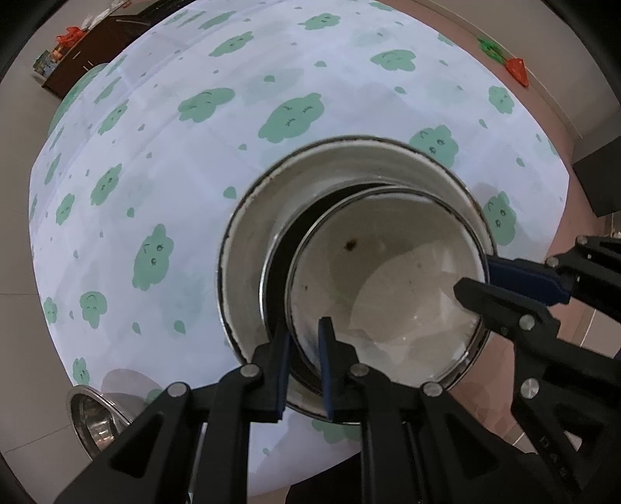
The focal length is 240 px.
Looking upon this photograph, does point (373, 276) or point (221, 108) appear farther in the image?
point (221, 108)

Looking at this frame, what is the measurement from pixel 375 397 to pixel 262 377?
3.9 centimetres

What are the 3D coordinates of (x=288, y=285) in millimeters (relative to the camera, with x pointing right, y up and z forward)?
(-7, -10, 111)

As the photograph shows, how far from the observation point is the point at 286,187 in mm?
130

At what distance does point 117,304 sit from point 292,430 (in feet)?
0.709

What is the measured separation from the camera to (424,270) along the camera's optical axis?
13.8cm

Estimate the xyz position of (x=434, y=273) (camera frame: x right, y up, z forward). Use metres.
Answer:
(0.082, -0.006, 0.133)

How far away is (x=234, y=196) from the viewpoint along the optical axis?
0.623 ft

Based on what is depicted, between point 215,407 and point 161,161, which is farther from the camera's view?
point 161,161

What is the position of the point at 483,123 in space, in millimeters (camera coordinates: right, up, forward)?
(202, 157, 171)

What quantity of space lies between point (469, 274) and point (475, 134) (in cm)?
17.9

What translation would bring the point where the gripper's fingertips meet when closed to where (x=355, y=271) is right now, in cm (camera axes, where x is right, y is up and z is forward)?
(3.2, 3.1, 1.3)

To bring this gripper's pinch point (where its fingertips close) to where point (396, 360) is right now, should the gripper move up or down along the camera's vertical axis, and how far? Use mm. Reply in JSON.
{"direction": "down", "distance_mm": 27}

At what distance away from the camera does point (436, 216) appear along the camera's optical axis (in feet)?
0.348

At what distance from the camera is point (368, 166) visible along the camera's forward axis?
12.8cm

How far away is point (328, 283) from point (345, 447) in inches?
5.89

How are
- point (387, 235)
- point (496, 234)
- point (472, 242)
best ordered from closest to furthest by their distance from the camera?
point (472, 242)
point (387, 235)
point (496, 234)

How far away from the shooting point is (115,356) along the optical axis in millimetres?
193

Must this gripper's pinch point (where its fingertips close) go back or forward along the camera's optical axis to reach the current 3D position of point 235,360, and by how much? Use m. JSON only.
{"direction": "forward", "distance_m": 0.050}

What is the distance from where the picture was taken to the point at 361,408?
2.50 inches

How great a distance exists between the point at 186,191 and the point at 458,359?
0.249 metres

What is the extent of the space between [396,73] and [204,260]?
0.280 m

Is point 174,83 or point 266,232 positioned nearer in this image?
point 266,232

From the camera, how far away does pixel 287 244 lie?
0.127 meters

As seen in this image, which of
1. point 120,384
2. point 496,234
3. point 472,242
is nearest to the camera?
point 472,242

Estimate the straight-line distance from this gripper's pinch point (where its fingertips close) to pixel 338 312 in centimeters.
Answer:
2.7

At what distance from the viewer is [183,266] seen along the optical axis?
0.190 m
